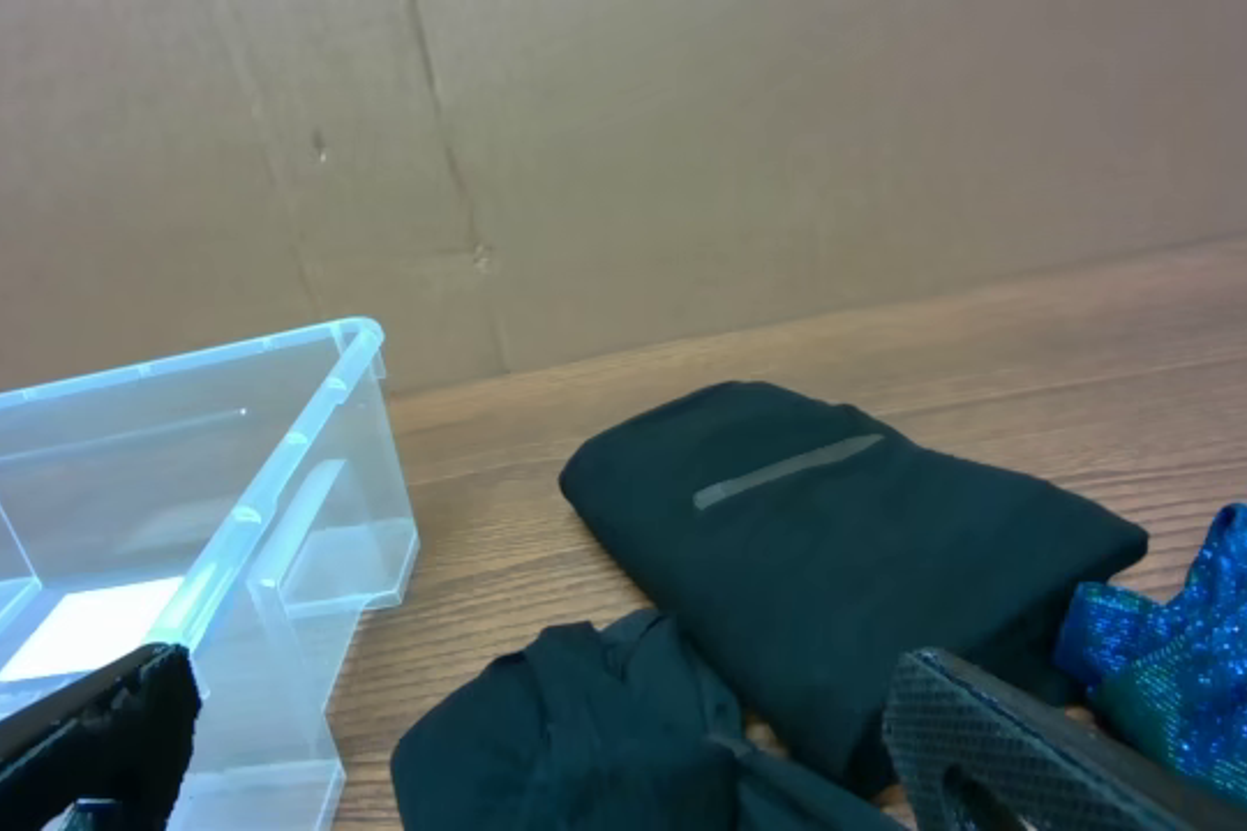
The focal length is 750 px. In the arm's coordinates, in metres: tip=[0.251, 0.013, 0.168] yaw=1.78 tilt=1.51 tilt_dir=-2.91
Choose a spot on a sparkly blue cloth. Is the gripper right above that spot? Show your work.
Sparkly blue cloth: at (1181, 659)
Where the gripper would land: below the picture
Error right in the picture ≈ 0.163 m
Error up in the picture ≈ 0.094 m
Picture right, in the arm's axes = (cos(yaw), sin(yaw)) = (cos(1.78), sin(1.78)) = (-0.208, 0.978)
Picture up, in the arm's axes = (-sin(yaw), cos(yaw)) = (-0.978, -0.208)
Move = error right * picture right + error up * picture up = 0.163 * (-0.208, 0.978) + 0.094 * (-0.978, -0.208) = (-0.126, 0.140) m
Target = tip + move = (0.251, 0.013) + (-0.126, 0.140) = (0.125, 0.153) m
Length of the move = sqrt((-0.126)^2 + 0.140^2) = 0.188 m
Lined up (within 0.02 m)? 0.188 >= 0.02, so no
